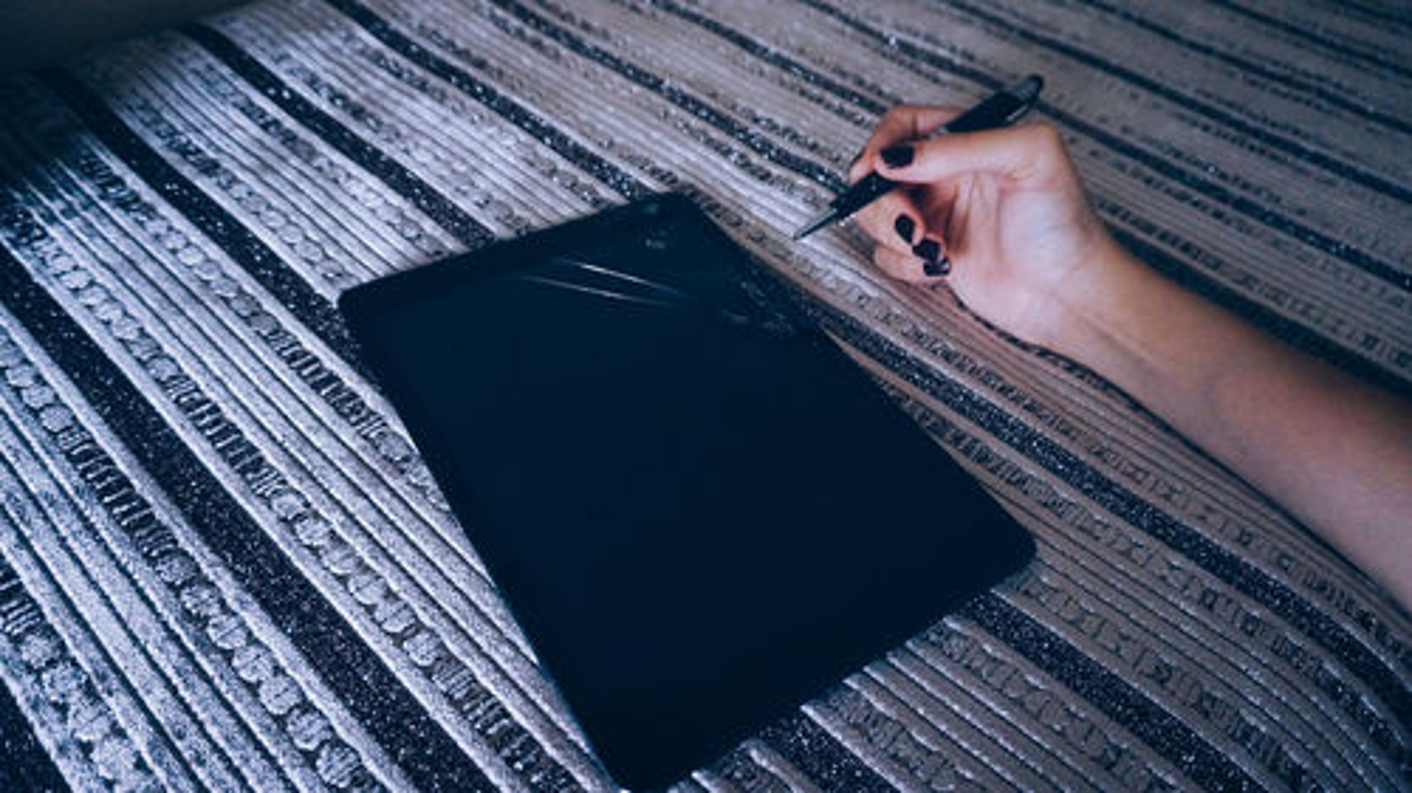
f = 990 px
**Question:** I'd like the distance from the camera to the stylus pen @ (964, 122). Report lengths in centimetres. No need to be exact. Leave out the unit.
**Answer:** 45

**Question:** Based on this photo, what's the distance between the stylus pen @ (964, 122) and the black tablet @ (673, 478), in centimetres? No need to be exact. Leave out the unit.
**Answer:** 23

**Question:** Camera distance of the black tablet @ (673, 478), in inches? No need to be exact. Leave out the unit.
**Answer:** 13

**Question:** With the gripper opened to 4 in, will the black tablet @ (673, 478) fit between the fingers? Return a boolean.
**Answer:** false

